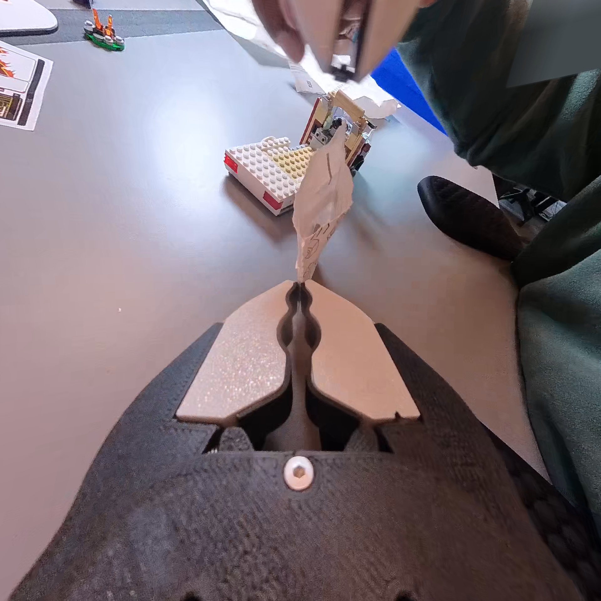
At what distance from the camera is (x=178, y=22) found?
1.132ft

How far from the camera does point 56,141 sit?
0.176m

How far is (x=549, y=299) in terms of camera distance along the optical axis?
0.272m

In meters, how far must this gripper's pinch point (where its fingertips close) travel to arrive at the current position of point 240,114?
0.260

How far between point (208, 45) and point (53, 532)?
504mm

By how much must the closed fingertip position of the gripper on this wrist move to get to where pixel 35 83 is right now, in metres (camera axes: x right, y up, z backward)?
(-0.203, 0.158, -0.049)

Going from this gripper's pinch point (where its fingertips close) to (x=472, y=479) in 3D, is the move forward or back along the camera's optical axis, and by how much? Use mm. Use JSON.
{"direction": "back", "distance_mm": 92}

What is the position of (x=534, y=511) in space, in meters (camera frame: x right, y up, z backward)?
(0.144, -0.129, -0.155)

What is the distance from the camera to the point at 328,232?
126 millimetres

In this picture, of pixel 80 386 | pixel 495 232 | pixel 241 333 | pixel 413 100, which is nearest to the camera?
pixel 241 333

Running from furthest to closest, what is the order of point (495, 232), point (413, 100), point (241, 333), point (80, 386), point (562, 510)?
point (413, 100), point (495, 232), point (562, 510), point (80, 386), point (241, 333)

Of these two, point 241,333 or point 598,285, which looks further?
point 598,285

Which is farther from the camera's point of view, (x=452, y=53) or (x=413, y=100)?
(x=413, y=100)

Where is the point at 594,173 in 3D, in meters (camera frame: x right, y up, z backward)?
(0.320, 0.138, -0.274)

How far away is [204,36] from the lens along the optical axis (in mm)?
356

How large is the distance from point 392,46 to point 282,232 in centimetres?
13.9

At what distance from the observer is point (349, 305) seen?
0.105m

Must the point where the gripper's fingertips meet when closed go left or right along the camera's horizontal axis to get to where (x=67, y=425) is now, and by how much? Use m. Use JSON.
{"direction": "left", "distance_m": 0.100}

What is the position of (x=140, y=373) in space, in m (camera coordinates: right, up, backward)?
(-0.081, -0.037, -0.128)

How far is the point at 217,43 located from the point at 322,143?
0.869 feet

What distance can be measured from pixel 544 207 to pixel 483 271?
3321 millimetres

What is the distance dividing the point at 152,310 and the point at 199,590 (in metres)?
0.135

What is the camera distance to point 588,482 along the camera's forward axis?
0.580 ft

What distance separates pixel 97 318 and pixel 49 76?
0.223 meters

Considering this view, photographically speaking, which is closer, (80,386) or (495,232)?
(80,386)

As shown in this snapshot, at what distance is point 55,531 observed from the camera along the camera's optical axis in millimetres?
93

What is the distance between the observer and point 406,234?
303mm
